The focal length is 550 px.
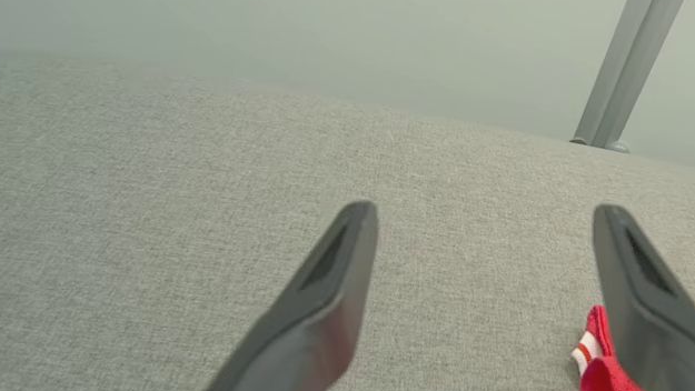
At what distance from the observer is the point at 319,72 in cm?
75.7

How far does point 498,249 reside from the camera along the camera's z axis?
1.001 feet

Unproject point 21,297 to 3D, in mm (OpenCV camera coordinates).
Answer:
(-134, 43, 255)

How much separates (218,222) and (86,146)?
10.7 cm

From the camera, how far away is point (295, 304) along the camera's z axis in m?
0.081

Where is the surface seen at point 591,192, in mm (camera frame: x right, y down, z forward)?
(179, -2, 374)

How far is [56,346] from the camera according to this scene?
0.776 feet

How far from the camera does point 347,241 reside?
94 mm

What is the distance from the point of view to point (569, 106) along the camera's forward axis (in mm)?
732

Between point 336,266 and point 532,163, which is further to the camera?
point 532,163

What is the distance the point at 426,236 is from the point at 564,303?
8.6 cm

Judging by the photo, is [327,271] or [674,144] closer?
[327,271]

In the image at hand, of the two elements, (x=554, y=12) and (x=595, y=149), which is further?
(x=554, y=12)

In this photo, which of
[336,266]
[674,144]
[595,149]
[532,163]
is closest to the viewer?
[336,266]

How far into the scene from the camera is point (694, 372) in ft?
0.205

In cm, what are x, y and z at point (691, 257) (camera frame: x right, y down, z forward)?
(22.5, 4.1, 31.9)

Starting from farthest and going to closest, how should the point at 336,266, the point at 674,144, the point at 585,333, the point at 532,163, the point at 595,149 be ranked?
the point at 674,144 > the point at 595,149 > the point at 532,163 > the point at 585,333 > the point at 336,266

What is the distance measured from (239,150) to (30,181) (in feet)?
0.359

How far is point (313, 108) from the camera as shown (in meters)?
0.436

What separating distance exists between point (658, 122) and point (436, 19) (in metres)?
0.364

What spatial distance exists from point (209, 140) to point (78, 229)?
0.104 meters

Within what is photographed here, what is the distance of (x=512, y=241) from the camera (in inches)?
12.27

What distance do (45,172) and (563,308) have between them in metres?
0.289
